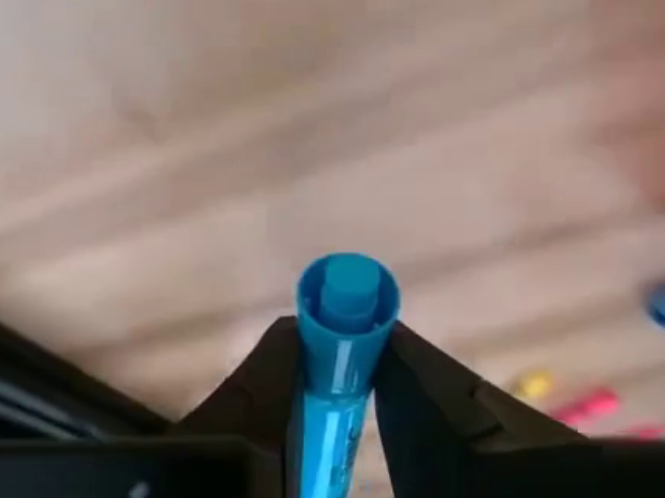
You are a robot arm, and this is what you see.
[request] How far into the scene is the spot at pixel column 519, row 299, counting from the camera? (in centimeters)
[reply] 19.9 centimeters
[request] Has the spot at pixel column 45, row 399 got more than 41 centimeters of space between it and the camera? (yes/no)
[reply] No
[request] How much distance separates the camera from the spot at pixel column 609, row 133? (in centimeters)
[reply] 13.7 centimeters
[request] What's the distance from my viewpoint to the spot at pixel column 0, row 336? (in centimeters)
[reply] 16.6 centimeters
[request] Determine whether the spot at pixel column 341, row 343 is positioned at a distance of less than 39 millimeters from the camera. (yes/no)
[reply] No
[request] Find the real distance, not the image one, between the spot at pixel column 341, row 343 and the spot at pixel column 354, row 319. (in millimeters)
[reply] 5 millimeters
